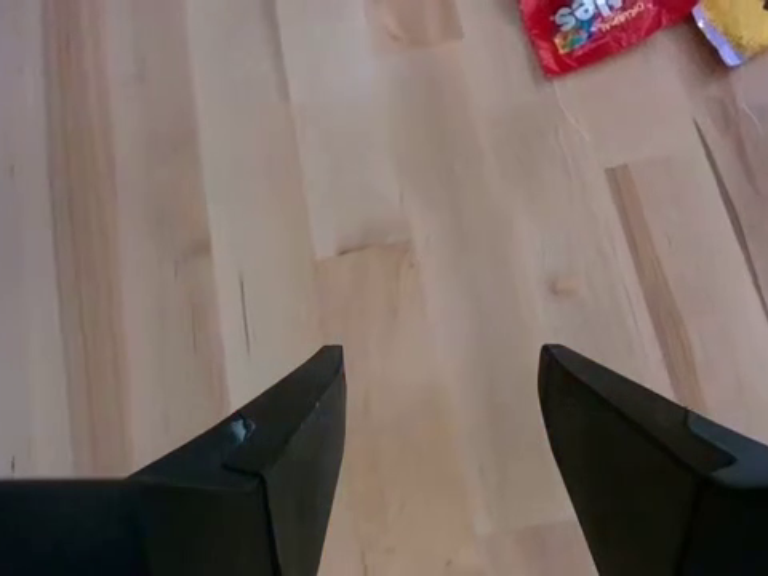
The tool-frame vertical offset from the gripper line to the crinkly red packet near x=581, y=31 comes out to 81 mm up.
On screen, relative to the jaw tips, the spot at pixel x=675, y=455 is lower.
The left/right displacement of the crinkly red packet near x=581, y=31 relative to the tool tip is 68 mm right.
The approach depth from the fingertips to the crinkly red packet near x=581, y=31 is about 162 mm.
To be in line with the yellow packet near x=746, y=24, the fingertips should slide 137 mm right.
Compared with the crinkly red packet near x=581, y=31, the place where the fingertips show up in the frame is lower.
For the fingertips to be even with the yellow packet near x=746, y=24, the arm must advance 153 mm.
